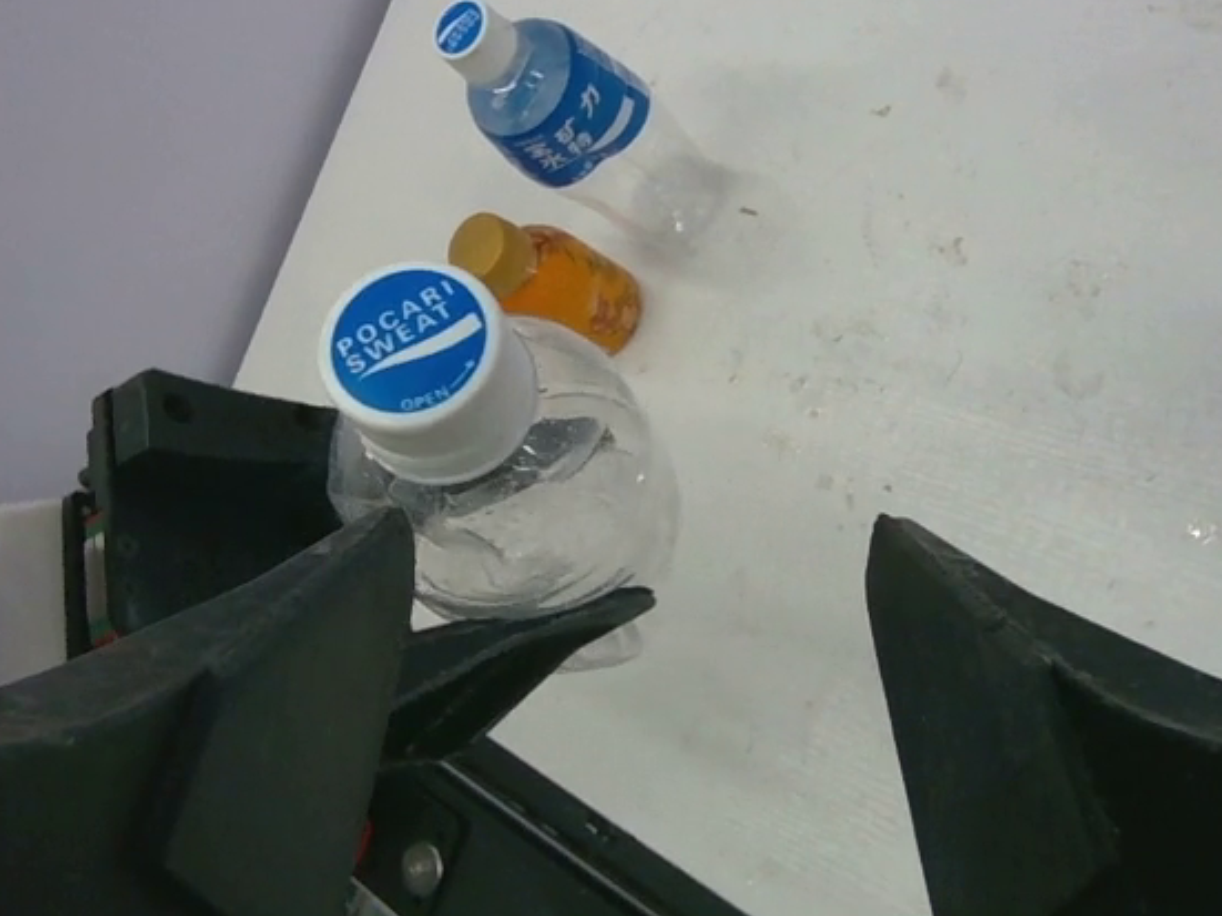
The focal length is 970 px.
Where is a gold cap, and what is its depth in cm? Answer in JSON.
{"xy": [489, 247], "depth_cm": 50.3}
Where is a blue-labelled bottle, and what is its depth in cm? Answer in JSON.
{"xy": [562, 107], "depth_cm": 44.5}
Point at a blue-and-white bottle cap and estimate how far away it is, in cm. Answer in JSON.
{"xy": [431, 380], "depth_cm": 14.4}
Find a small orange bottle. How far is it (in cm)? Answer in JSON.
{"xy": [555, 280], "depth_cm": 52.6}
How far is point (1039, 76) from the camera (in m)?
0.498
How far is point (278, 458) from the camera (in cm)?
23.6
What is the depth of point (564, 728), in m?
0.554
